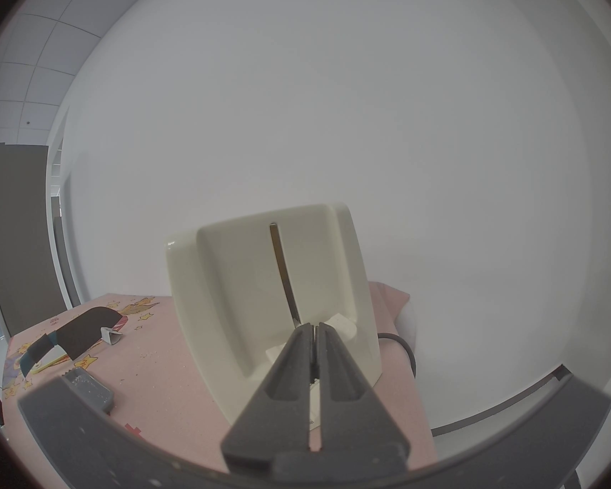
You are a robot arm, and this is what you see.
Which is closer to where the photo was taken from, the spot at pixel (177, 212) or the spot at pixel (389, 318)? the spot at pixel (389, 318)
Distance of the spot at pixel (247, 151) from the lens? 14.3 inches
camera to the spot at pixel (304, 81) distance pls 12.0 inches
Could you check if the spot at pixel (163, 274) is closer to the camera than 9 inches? no
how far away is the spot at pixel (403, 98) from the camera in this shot 10.5 inches
